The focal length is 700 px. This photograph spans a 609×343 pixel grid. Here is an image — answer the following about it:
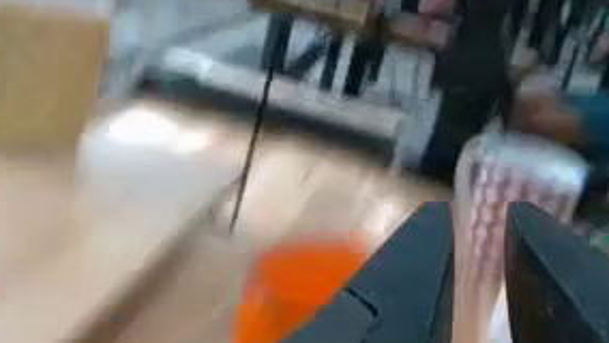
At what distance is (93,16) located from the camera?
1.629ft

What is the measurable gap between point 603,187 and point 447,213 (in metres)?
0.66

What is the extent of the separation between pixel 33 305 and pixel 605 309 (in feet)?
1.14

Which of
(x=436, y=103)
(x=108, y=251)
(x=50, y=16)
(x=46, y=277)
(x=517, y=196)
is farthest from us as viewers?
(x=436, y=103)

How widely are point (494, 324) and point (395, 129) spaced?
50.9 centimetres

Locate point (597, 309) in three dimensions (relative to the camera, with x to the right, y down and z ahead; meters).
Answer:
(0.030, 0.014, 0.068)

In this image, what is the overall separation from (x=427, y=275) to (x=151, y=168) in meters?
0.48

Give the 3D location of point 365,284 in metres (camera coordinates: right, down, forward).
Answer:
(0.007, 0.012, 0.077)

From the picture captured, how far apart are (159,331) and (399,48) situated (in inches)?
57.22

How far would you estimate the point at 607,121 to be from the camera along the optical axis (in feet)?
5.52

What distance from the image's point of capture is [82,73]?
1.654 feet

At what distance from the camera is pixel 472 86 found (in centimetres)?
70.4

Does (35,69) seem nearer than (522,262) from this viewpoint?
No

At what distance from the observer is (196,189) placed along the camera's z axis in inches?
20.62

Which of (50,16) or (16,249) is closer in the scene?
(16,249)

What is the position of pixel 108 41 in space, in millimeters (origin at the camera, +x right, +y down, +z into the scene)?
(-135, -92, 510)

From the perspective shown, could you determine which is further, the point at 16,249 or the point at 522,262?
the point at 16,249

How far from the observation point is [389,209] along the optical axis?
0.67m

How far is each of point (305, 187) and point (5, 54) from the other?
28.8cm

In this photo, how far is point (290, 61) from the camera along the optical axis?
2123 mm

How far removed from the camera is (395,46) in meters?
1.80

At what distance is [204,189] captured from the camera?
0.53m

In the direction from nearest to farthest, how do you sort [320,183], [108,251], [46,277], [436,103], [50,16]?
[46,277], [108,251], [50,16], [320,183], [436,103]
